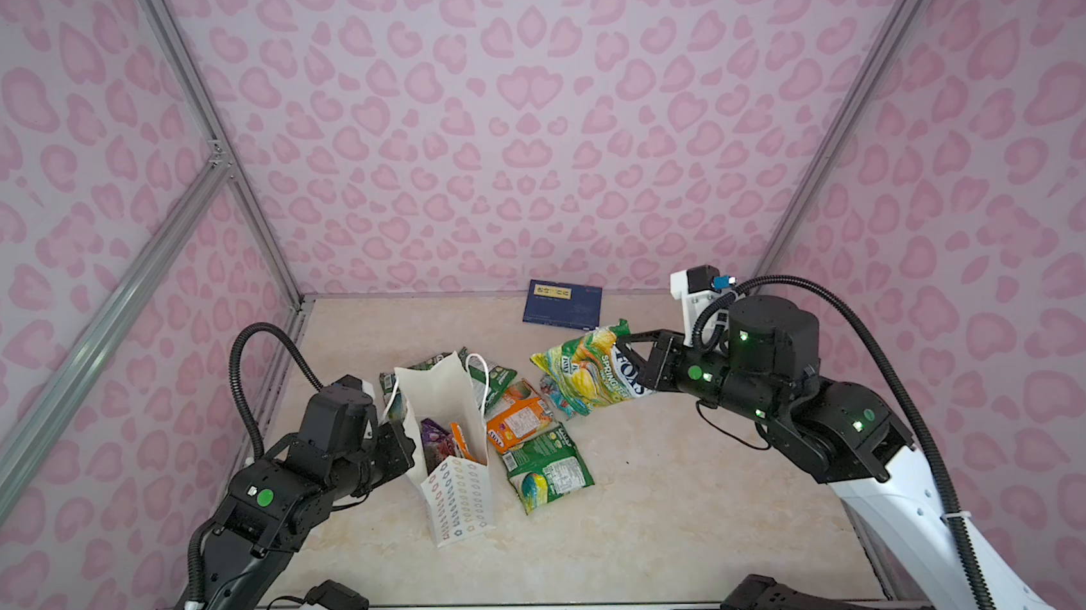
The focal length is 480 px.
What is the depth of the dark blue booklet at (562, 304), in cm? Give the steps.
Real span ≈ 19.0 cm
Endpoints: (524, 299), (600, 310)
Span in pixels = √((600 - 524)² + (310 - 299)²) = 77 px
Distance from the camera = focal length · real span / span in pixels = 480 · 19.0 / 77 = 118.4 cm
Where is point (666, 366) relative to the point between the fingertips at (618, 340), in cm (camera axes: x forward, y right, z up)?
-10.2, 2.7, -2.8
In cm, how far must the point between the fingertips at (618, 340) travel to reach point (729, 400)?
16.8
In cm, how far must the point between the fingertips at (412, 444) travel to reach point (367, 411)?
19.9
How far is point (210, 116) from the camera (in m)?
0.875
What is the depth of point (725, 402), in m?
0.494
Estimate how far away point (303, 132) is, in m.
0.936
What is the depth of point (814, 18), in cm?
79.9
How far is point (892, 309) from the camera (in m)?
0.853
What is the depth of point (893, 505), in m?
0.391
